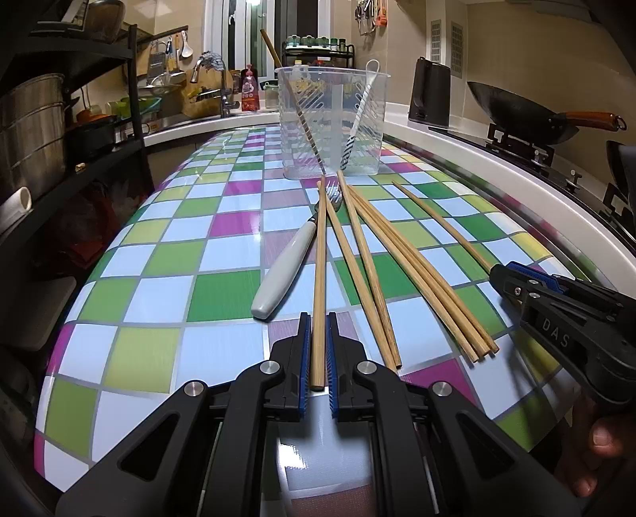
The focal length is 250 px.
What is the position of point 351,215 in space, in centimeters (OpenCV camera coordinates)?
(3.1, -4.0, 22.3)

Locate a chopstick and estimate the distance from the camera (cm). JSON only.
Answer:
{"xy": [296, 105], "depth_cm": 26.6}

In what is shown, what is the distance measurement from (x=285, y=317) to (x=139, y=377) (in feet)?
0.31

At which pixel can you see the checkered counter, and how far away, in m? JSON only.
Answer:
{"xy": [159, 247], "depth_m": 0.187}

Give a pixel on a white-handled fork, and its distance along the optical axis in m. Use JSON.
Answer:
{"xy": [286, 271], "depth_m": 0.155}

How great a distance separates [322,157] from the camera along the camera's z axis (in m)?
0.32

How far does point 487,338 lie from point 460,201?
21.4cm

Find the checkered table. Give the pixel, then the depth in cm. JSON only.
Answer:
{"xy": [223, 294], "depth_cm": 14.9}

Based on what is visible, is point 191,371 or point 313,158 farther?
point 313,158

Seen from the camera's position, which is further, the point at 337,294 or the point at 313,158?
the point at 313,158

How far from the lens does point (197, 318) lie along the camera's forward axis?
13.2 cm

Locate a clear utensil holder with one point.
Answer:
[332,119]

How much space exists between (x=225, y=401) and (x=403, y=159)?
1.473 feet

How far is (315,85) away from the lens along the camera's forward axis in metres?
0.25

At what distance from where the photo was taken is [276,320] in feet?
0.44

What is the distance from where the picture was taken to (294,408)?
0.207 ft

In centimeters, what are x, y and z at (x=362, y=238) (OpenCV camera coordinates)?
(3.5, -1.7, 19.3)

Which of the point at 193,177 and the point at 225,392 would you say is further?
the point at 193,177

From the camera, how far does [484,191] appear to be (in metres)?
0.32

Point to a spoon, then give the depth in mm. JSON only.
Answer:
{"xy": [360, 111], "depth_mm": 286}

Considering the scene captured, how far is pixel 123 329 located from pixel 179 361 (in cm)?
5.3

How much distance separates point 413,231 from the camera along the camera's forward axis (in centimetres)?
21.5

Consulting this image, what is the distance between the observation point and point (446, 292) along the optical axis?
14.7cm
